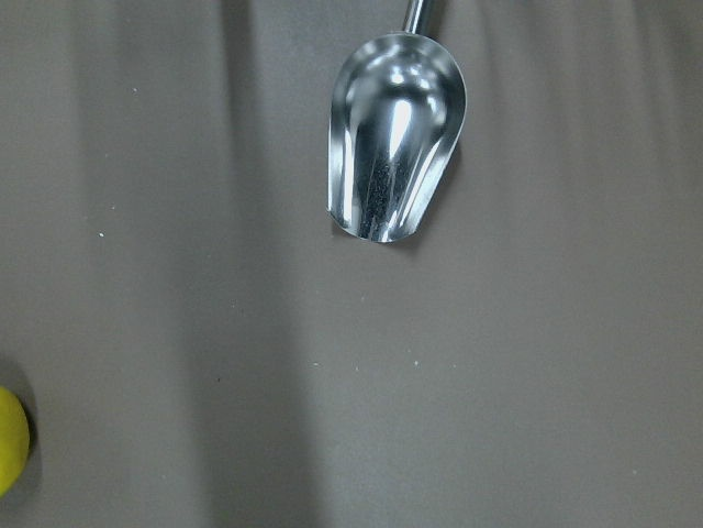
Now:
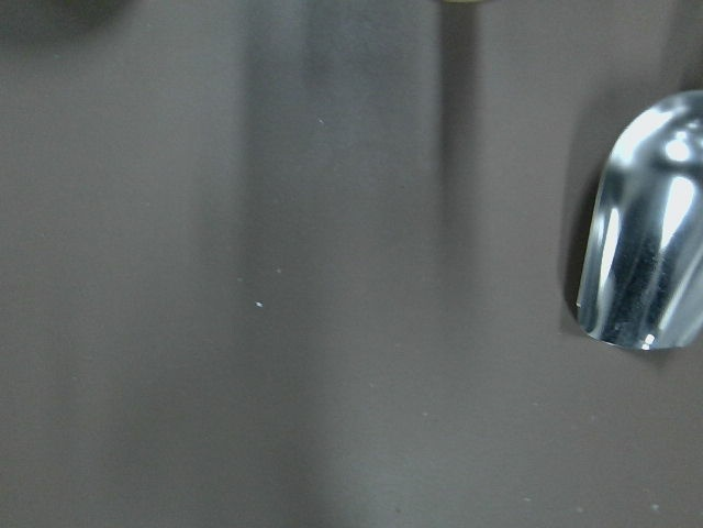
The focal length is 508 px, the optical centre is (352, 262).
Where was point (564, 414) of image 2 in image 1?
[339, 297]
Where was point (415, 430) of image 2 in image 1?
[226, 319]
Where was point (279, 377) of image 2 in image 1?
[120, 288]
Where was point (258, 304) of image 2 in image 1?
[100, 235]
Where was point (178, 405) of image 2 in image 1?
[48, 315]
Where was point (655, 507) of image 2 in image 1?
[415, 363]
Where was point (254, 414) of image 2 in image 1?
[104, 317]
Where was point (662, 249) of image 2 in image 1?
[391, 159]
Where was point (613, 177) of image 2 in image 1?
[342, 108]
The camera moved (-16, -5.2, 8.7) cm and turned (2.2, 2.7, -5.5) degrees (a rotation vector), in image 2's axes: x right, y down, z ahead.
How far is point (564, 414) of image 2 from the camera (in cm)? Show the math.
Same point in image 1: (339, 297)
Lens distortion: small
With the camera's turn undone = (339, 297) rotated by (-2.2, -2.7, 5.5) degrees = (311, 314)
Parallax in x = 311 − 564 = -253 px
Pixels from centre = 311 − 352 = -41 px
Depth = (focal length × move right − pixels from centre × move ahead) / parallax = (508 × (-16) − (-41) × 8.7) / (-253) = (-8128 − (-356.7)) / (-253) = -7771.3 / (-253) = 30.7 cm
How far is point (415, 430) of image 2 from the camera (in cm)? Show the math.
Same point in image 1: (226, 319)
Lens distortion: small
With the camera's turn undone = (226, 319) rotated by (-2.2, -2.7, 5.5) degrees = (194, 326)
Parallax in x = 194 − 415 = -221 px
Pixels from centre = 194 − 352 = -158 px
Depth = (focal length × move right − pixels from centre × move ahead) / parallax = (508 × (-16) − (-158) × 8.7) / (-221) = (-8128 − (-1374.6)) / (-221) = -6753.4 / (-221) = 30.6 cm
